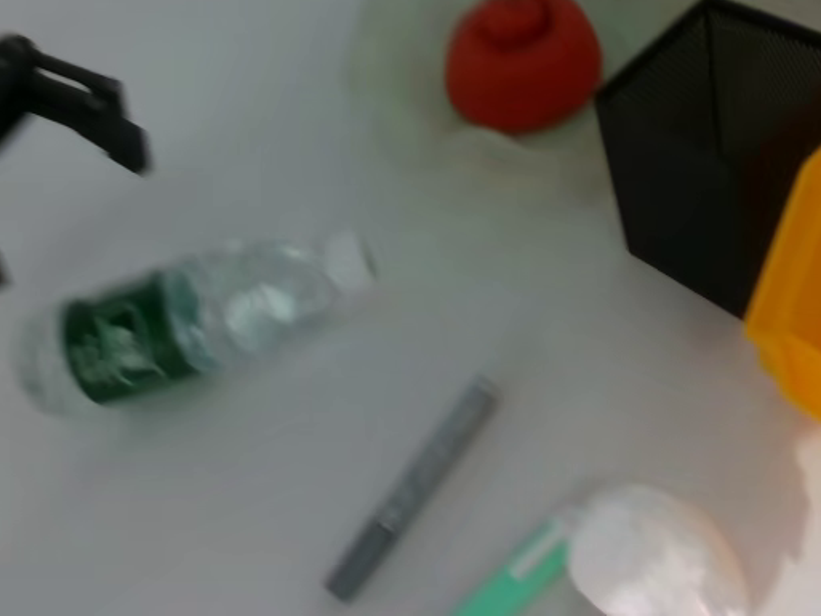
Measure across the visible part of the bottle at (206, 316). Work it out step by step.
Actual size ≈ 18.4 cm
Endpoints: (19, 382), (368, 260)
Apparent size = √((368 - 19)² + (382 - 260)²) = 370 px
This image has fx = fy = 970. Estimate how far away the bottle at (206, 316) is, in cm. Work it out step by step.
Depth = focal length × actual size / apparent size = 970 × 18.4 / 370 = 48.2 cm
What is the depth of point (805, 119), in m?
0.371
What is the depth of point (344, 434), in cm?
46.7
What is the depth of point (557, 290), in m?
0.484
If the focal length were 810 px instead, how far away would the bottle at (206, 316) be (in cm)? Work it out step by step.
Depth = focal length × actual size / apparent size = 810 × 18.4 / 370 = 40.3 cm
